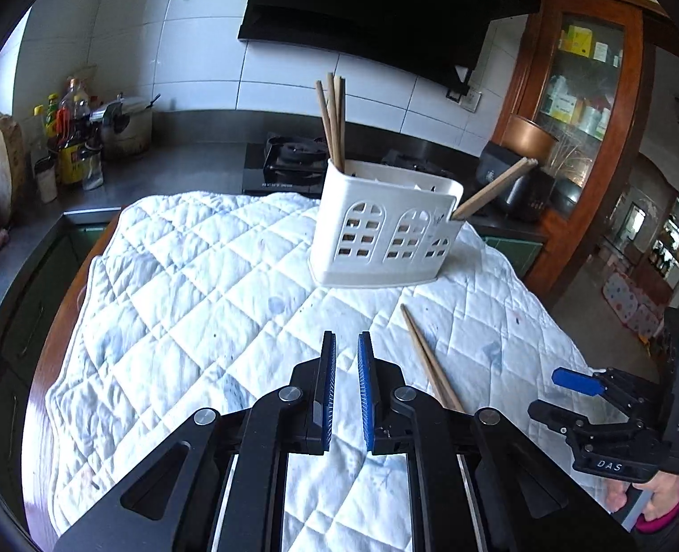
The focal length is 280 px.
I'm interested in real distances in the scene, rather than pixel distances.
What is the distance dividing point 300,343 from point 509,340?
0.293m

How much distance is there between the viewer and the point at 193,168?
2.011ft

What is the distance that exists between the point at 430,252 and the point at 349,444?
10.45 inches

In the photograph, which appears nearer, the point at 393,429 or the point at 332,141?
the point at 393,429

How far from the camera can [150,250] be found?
1.054ft

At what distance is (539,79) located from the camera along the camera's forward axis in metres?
0.780

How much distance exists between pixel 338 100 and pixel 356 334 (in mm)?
259

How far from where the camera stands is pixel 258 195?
559 millimetres

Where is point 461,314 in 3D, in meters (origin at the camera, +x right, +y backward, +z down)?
(0.173, -0.361, 0.055)

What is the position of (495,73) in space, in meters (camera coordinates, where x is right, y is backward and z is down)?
(0.737, -0.884, -0.958)

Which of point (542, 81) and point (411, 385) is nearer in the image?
point (411, 385)

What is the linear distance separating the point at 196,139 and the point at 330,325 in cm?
89.2

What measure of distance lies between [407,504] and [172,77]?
3.874ft

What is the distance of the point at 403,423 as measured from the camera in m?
0.072

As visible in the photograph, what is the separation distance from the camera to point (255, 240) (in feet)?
1.265

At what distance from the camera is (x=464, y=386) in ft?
0.872

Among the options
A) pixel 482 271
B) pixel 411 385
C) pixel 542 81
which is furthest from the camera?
pixel 542 81

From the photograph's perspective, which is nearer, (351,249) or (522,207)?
(351,249)

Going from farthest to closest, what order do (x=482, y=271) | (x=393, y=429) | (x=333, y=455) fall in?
1. (x=482, y=271)
2. (x=333, y=455)
3. (x=393, y=429)

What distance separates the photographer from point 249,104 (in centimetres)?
80.7

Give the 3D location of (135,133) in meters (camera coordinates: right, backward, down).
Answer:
(-0.622, -0.580, -0.425)

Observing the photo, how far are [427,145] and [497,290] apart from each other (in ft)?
2.886

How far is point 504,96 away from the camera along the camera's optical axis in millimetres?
970
